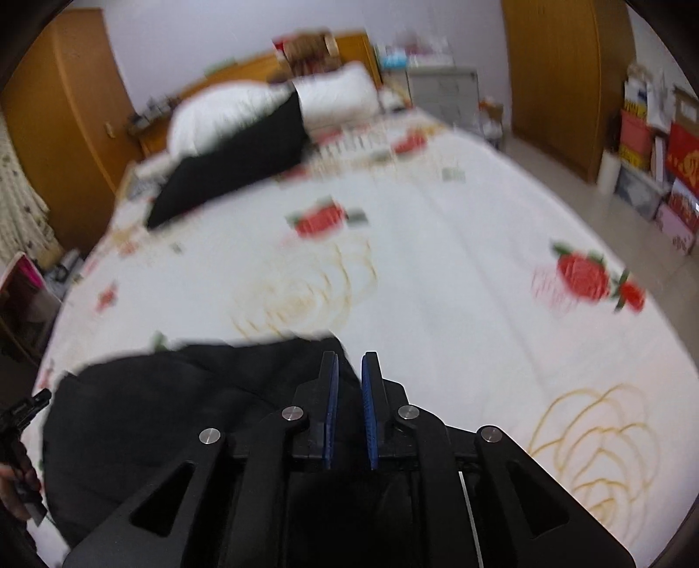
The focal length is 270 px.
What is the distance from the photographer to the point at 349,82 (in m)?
0.737

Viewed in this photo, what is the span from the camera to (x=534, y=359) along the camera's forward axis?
199 mm

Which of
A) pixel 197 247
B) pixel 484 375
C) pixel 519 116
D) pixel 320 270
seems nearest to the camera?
pixel 484 375

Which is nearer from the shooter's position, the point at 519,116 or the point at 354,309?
the point at 354,309

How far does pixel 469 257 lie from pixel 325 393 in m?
0.275

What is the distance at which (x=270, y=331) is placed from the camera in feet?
0.980

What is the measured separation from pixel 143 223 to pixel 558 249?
1.144 meters

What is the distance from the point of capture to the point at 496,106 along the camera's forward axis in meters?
1.113

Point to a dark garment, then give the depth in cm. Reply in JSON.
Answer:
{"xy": [236, 161], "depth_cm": 57.9}

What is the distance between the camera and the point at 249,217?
1.647 ft

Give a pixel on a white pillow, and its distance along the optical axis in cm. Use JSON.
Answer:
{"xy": [336, 89], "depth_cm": 72.9}

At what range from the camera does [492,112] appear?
114.0cm

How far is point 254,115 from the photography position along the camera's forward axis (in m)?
0.719

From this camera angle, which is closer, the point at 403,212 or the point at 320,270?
the point at 320,270

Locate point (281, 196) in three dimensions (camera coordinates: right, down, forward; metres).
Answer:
(-0.140, -0.205, 0.531)

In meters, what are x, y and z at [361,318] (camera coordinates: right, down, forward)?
(0.015, 0.026, 0.281)

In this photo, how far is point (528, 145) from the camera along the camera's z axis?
1.342 meters

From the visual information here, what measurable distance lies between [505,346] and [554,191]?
1.270 metres

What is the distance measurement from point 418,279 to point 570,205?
3.918 feet
